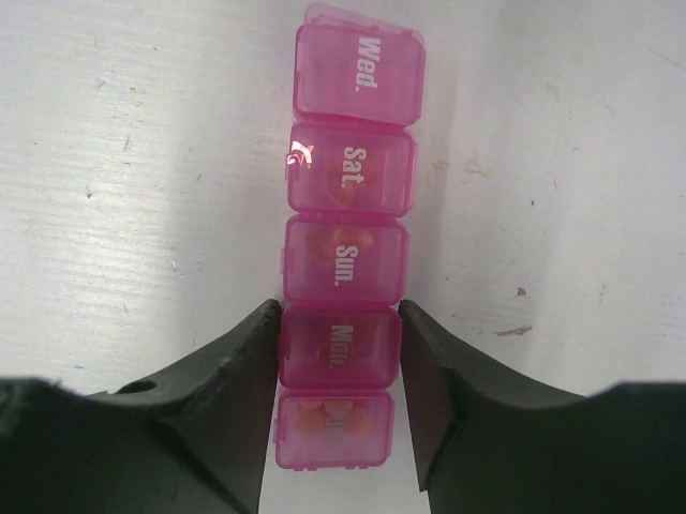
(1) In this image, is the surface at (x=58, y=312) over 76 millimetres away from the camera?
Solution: Yes.
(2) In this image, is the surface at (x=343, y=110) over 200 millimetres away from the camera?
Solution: No.
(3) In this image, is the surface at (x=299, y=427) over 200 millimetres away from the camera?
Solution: No.
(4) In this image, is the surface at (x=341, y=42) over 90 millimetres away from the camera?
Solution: Yes.
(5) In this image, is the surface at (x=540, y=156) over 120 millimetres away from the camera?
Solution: Yes.
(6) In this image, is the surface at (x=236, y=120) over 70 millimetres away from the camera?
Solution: Yes.
